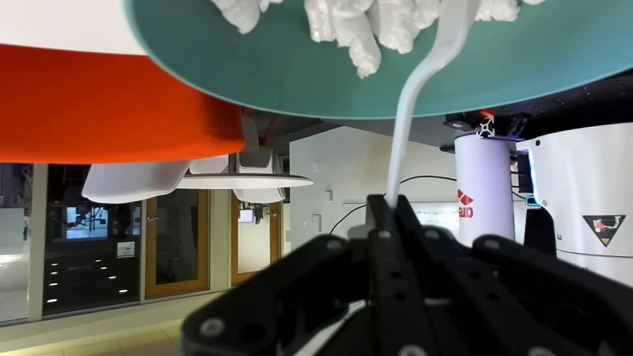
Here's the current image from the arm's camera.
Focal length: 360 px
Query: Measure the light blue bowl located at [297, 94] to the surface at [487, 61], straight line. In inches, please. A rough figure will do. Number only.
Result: 4
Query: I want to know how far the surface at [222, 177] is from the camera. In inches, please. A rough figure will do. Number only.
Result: 63
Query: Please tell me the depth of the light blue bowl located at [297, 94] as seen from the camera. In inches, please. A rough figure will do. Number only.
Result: 7
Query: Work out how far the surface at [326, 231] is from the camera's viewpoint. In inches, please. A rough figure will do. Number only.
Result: 138
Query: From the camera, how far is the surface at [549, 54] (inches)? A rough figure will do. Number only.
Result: 6
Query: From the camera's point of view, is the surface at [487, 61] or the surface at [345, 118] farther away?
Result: surface at [345, 118]
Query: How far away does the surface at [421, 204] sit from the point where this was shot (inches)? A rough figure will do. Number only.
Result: 106
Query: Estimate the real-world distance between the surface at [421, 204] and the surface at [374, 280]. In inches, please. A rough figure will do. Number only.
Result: 107
